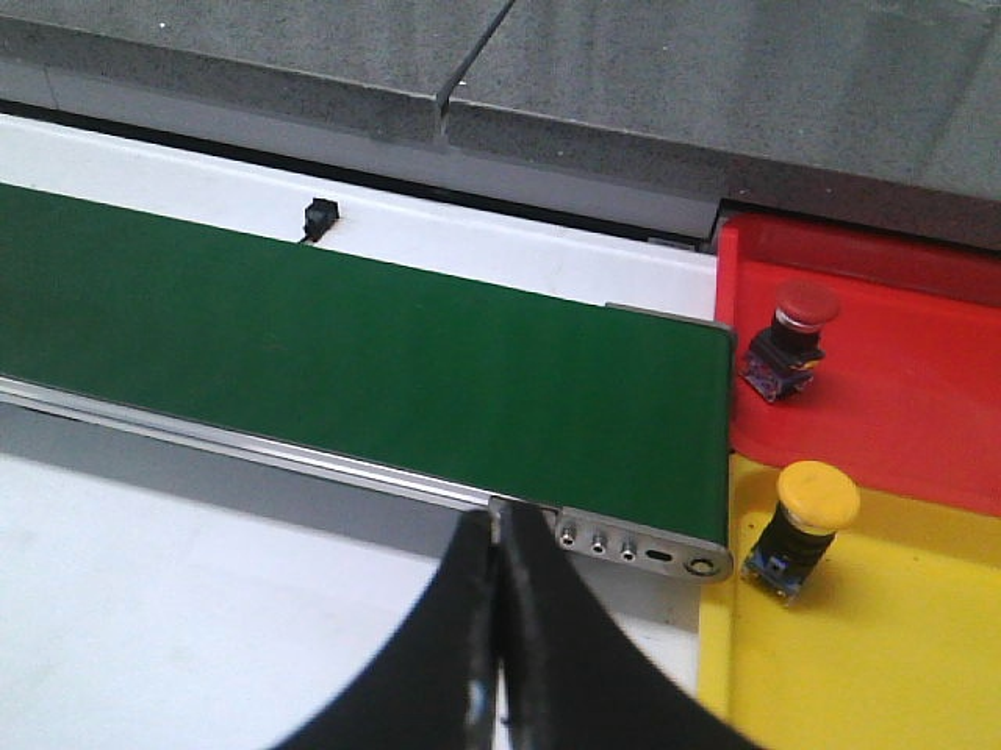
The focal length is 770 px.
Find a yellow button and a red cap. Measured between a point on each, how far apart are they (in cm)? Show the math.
Yellow button: pixel (818, 492), depth ~ 36.3 cm
Red cap: pixel (807, 303), depth ~ 45.9 cm
Gap in the image plane ~ 10.1 cm
Depth gap = 45.9 - 36.3 = 9.6 cm
Straight-line distance = sqrt(gap in the image plane**2 + depth gap**2) = sqrt(10.1**2 + 9.6**2) = 13.9 cm
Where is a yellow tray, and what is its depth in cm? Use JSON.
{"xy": [881, 660], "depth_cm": 38.4}
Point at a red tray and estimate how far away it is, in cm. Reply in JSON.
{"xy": [898, 407], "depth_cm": 50.8}
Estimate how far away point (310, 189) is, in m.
0.653
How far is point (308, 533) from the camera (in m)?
0.421
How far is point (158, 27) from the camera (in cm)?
63.4
